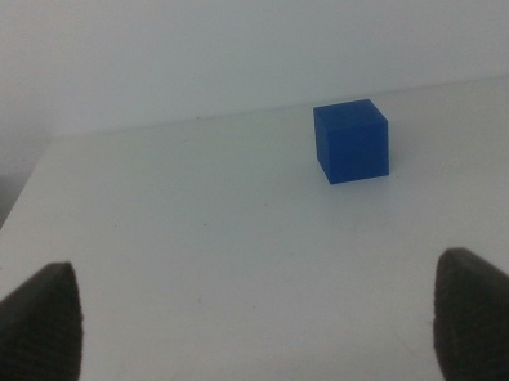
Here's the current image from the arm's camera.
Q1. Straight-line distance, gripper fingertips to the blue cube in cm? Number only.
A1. 36.7

